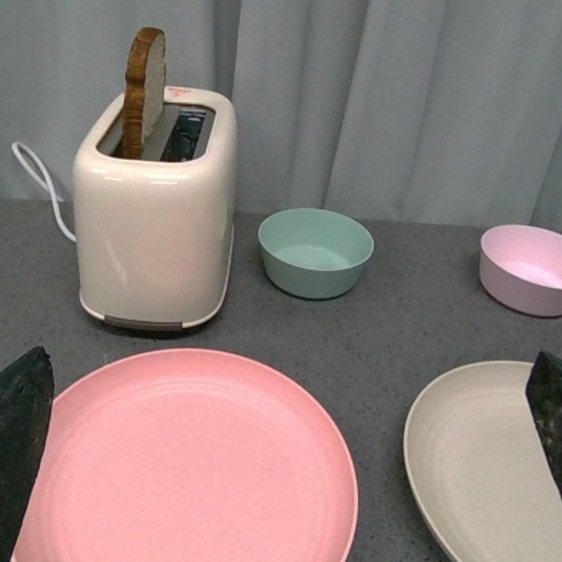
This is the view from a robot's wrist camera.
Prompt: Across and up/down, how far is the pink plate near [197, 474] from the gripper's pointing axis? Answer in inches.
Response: To line the gripper up with the pink plate near [197, 474] in its own frame, it should move 1.4 inches to the left and 10.2 inches down.

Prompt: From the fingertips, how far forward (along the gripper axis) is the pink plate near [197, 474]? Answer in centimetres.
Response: Roughly 19.2 centimetres ahead of the tips.

